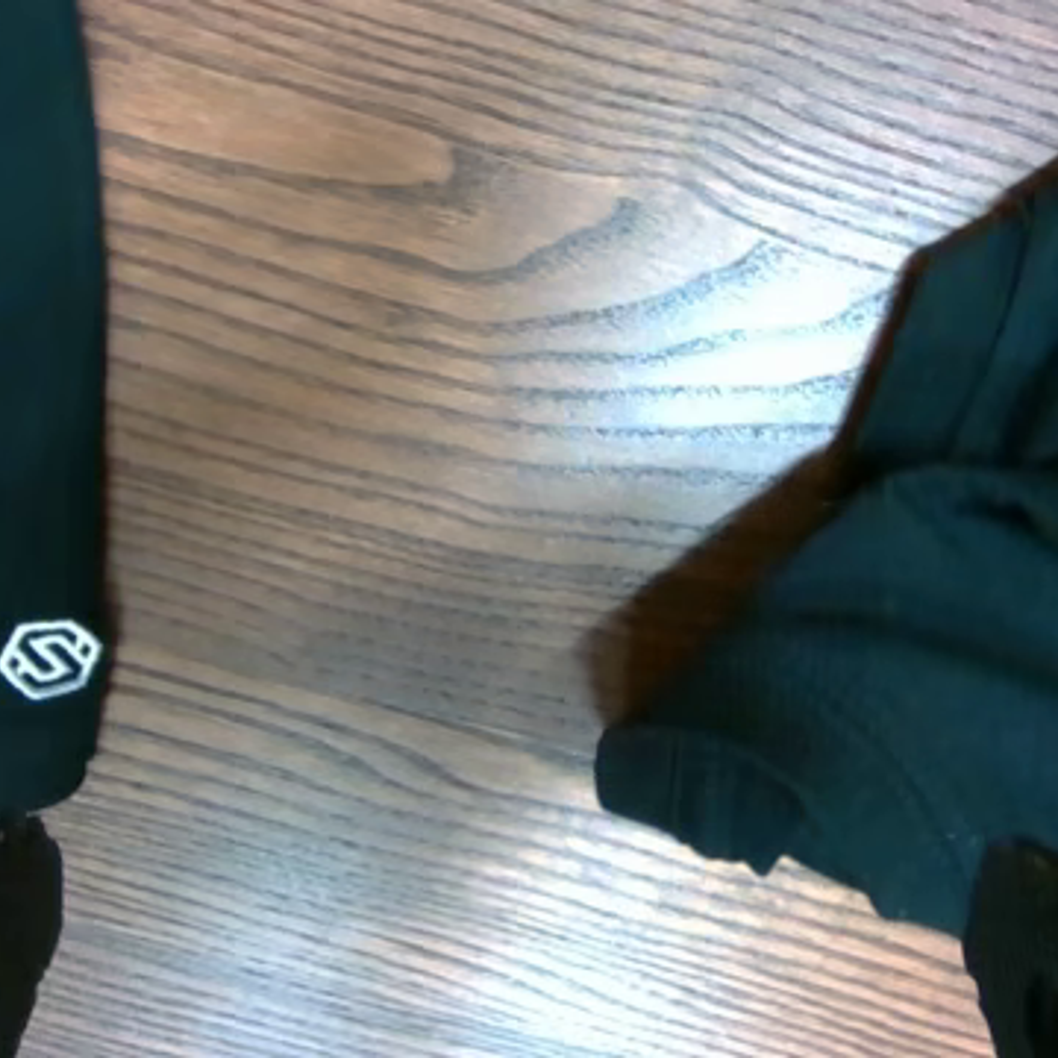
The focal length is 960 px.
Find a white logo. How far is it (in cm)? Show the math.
Location: (51, 656)
Edge pixels: (10, 635), (86, 681)
Apparent size = sqrt((86 - 10)**2 + (681 - 635)**2) = 89 px
Physical size ~ 1.8 cm
Depth = focal length * physical size / apparent size = 960 * 1.8 / 89 = 19.4 cm
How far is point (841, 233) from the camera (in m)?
0.201
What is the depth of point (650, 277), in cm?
20.2
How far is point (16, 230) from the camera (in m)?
0.194
